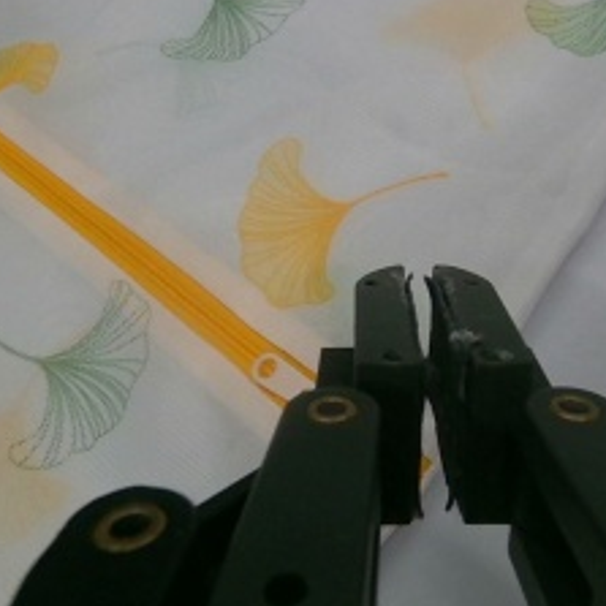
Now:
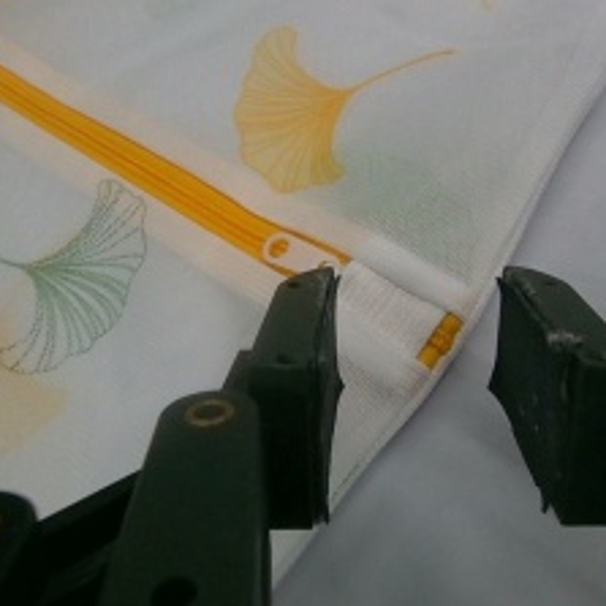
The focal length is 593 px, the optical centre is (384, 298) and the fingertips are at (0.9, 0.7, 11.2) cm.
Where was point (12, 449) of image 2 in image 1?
[16, 541]
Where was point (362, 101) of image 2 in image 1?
[358, 218]
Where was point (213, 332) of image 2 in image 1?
[202, 444]
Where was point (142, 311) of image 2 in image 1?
[140, 416]
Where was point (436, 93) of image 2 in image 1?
[429, 215]
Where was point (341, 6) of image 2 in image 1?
[346, 117]
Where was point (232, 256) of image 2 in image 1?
[225, 370]
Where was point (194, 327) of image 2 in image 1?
[186, 437]
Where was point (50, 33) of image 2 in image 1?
[80, 129]
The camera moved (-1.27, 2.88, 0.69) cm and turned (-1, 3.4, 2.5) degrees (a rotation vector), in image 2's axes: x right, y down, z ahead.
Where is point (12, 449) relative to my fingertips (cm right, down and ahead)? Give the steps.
Match in image 1: (16, 541)
Lens distortion: small
With the camera's turn undone = (16, 541) rotated by (1, -3.4, -2.5) degrees = (-20, 555)
Disparity in y = 555 - 449 = 106 px
Pixels from centre = 555 - 298 = 257 px
Depth = (focal length · move down - pixels from centre · move ahead) / disparity = (593 · 2.88 - 257 · 0.69) / 106 = (1707.84 - 177.33) / 106 = 1530.51 / 106 = 14.4 cm
Right of the camera = (x - centre x) · depth / focal length = (12 - 384) · 14.4 / 593 = -9.0 cm
Down from the camera = (y - centre y) · depth / focal length = (449 - 298) · 14.4 / 593 = 3.7 cm
Offset = (right, down, depth) - fingertips = (-9.0, 3.7, 14.4) - (0.9, 0.7, 11.2) = (-9.9, 3.0, 3.2) cm
Between the fingers? no
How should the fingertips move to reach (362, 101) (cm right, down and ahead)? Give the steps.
Match in image 1: (358, 218)
Lens distortion: small
With the camera's turn undone = (358, 218) rotated by (1, -3.4, -2.5) degrees = (319, 209)
Disparity in y = 209 - 101 = 108 px
Pixels from centre = 209 - 298 = -89 px
Depth = (focal length · move down - pixels from centre · move ahead) / disparity = (593 · 2.88 - (-89) · 0.69) / 108 = (1707.84 - (-61.41)) / 108 = 1769.25 / 108 = 16.4 cm
Right of the camera = (x - centre x) · depth / focal length = (362 - 384) · 16.4 / 593 = -0.6 cm
Down from the camera = (y - centre y) · depth / focal length = (101 - 298) · 16.4 / 593 = -5.4 cm
Offset = (right, down, depth) - fingertips = (-0.6, -5.4, 16.4) - (0.9, 0.7, 11.2) = (-1.5, -6.1, 5.2) cm
Between the fingers? no
